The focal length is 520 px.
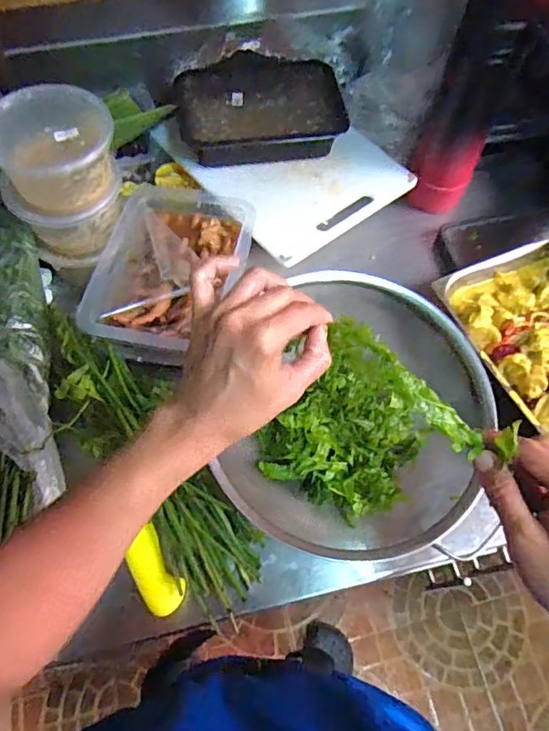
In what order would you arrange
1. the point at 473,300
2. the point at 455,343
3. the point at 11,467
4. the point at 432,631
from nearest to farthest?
the point at 11,467
the point at 455,343
the point at 473,300
the point at 432,631

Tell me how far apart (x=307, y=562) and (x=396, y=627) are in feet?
2.805

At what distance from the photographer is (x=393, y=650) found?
45.76 inches

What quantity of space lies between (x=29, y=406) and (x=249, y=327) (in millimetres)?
259

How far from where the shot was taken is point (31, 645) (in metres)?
0.295

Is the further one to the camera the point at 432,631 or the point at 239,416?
the point at 432,631

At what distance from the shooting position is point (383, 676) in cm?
113.9

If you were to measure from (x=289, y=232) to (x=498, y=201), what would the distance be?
0.934 ft

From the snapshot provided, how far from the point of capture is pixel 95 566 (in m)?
0.306

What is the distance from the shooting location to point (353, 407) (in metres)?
0.491

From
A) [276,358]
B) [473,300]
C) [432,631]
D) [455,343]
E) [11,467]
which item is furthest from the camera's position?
[432,631]

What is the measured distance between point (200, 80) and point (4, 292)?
34.7 centimetres

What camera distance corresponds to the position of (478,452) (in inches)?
13.12

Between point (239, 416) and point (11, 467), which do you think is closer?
point (239, 416)

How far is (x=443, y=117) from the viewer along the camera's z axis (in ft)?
1.887

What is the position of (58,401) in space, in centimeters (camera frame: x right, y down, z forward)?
(-20.0, 3.3, 47.8)

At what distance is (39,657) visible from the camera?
0.299 meters

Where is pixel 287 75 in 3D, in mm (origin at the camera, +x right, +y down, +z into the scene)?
(16, -356, 633)

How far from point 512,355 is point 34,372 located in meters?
0.463

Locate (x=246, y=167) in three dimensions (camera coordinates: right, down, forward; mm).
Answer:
(-34, -237, 620)

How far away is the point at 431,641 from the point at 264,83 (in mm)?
1175

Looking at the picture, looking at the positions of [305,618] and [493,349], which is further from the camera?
[305,618]

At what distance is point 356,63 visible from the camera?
70.4cm
